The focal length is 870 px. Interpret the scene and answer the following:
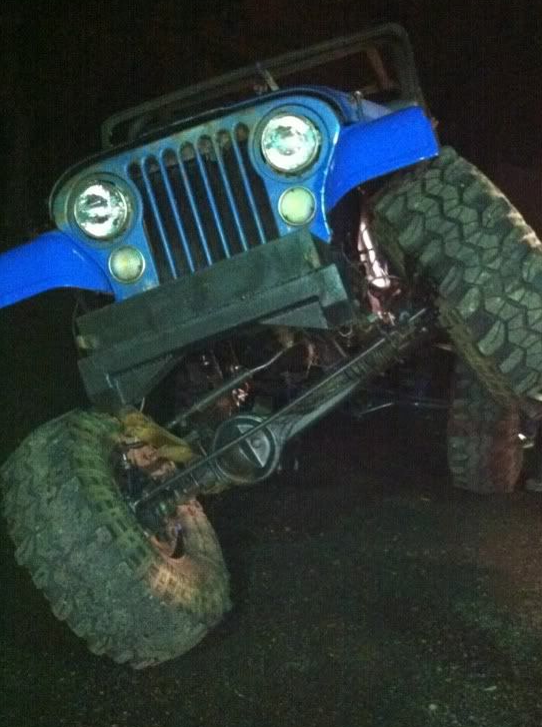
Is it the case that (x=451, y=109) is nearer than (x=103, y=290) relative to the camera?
No

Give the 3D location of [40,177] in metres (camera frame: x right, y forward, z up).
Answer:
(-4.08, 15.65, 3.27)

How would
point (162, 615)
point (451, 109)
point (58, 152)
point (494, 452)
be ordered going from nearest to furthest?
point (162, 615), point (494, 452), point (451, 109), point (58, 152)

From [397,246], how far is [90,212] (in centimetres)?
118

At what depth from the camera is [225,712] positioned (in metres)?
2.93

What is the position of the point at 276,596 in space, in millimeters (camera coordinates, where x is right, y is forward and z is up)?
(24, 3733, -1015)

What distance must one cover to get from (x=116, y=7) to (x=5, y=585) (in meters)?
8.35

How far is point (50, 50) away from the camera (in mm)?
11225

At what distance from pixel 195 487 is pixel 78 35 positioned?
29.1 feet

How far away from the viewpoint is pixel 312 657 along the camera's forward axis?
3.26 meters

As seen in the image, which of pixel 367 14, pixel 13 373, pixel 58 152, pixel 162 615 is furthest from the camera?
pixel 58 152

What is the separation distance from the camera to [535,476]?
16.7 feet

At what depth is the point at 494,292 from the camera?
3.17 metres

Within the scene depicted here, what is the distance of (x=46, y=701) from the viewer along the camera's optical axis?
298cm

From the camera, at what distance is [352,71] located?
6.88 m

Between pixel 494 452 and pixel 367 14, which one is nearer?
pixel 494 452

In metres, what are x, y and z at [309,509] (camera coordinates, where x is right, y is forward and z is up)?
(0.21, 4.70, -0.80)

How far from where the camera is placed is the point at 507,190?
1521 cm

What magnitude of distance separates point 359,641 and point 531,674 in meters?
0.66

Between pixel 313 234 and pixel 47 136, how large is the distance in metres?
12.8

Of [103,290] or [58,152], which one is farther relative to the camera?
[58,152]

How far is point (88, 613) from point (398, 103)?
2626 millimetres

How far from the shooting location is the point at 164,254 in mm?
3202
